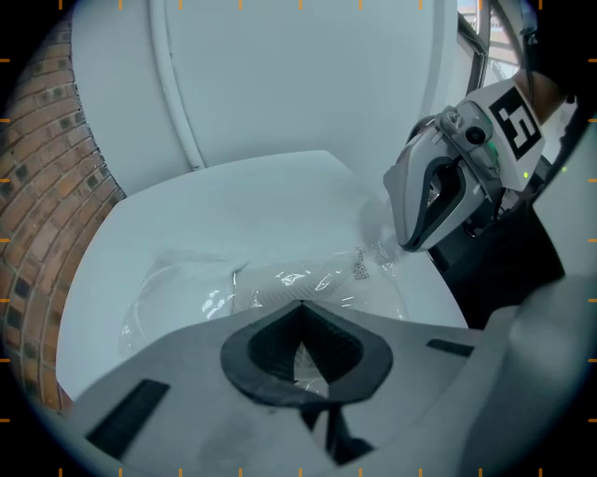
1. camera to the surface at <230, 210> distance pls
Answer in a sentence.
It's roughly 8.8 inches from the lens.
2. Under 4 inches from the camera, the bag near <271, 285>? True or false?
False
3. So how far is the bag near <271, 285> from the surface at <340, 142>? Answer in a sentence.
It's about 21.1 inches.
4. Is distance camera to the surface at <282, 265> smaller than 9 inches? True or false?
True
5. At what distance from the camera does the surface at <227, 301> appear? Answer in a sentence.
It's 5.0 inches away.
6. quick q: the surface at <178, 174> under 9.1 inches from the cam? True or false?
False
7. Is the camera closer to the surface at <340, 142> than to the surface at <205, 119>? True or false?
False
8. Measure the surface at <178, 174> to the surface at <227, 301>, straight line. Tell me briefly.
Around 20.7 inches.
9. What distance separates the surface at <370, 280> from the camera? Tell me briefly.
Maybe 5.7 inches.
